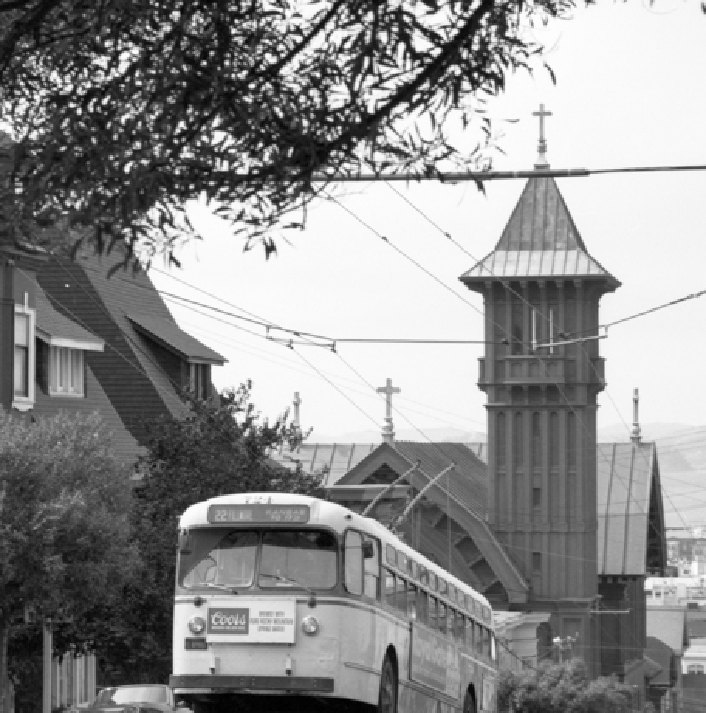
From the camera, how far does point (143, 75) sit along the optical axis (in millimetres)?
7645

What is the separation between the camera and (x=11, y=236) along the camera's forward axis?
24.7 feet

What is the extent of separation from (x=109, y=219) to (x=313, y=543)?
15454mm

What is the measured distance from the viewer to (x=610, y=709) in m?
51.2

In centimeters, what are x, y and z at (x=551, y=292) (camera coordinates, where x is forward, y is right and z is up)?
(7830, 868, 281)

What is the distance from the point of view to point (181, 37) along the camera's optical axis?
763cm

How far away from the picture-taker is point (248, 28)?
787 centimetres

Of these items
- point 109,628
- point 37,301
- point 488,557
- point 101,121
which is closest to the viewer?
point 101,121

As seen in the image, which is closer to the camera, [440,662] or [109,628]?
[440,662]

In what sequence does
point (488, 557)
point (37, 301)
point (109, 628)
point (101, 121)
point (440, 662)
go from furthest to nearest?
point (488, 557) → point (37, 301) → point (109, 628) → point (440, 662) → point (101, 121)

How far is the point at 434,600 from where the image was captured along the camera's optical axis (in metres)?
27.8

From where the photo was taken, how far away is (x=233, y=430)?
39.1 meters

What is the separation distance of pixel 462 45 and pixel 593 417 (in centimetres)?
7252

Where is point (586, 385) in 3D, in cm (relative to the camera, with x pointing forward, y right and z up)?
(8012, 1038, -127)

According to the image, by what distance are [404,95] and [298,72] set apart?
0.50 meters

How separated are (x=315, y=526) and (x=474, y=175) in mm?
14520

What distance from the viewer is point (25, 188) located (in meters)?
7.46

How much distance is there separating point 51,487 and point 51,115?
20.3 m

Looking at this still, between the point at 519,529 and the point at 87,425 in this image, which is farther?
the point at 519,529

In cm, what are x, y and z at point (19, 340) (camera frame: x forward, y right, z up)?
(3757, -707, 34)

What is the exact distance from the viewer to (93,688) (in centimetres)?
4209

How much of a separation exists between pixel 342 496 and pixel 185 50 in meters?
54.6

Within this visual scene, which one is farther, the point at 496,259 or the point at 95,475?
the point at 496,259
